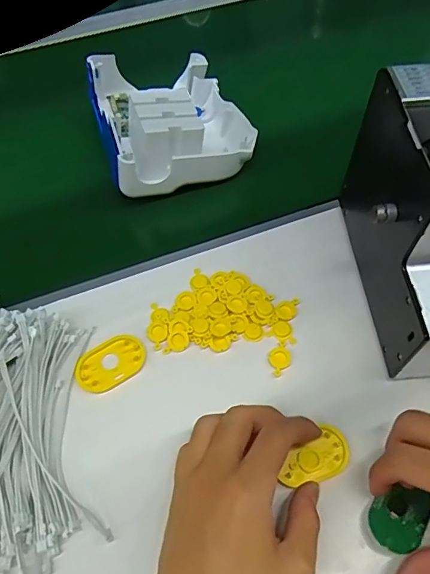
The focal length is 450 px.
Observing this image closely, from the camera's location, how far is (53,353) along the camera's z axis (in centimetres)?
34.8

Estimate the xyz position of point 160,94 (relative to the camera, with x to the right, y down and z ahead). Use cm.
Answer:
(-5.4, -18.9, 44.2)

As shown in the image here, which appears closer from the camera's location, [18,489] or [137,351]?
[18,489]

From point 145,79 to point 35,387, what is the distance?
658 mm

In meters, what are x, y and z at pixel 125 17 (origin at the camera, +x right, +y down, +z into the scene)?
(-0.136, -0.409, 0.683)

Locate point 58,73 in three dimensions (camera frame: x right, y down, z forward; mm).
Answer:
(-283, -385, 813)

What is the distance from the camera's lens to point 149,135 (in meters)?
0.410

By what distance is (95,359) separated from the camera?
359mm

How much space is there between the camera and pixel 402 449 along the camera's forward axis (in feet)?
0.894

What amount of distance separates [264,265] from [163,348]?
0.384 feet

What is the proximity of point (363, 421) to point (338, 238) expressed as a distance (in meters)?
0.164

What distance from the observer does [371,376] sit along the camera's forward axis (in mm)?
348

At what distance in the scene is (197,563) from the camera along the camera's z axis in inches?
9.21

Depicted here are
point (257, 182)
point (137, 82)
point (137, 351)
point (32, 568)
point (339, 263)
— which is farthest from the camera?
point (257, 182)

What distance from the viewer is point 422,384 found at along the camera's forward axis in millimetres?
340

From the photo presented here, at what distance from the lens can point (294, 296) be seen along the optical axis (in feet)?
1.262

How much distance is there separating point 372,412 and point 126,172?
29.2 cm

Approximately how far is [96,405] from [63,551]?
96mm

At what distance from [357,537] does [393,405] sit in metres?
0.094

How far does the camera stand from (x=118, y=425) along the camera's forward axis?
0.336 m

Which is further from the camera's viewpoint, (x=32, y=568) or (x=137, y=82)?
(x=137, y=82)

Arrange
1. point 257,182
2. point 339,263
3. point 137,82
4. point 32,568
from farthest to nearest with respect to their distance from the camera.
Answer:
point 257,182
point 137,82
point 339,263
point 32,568

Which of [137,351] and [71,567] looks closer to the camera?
[71,567]
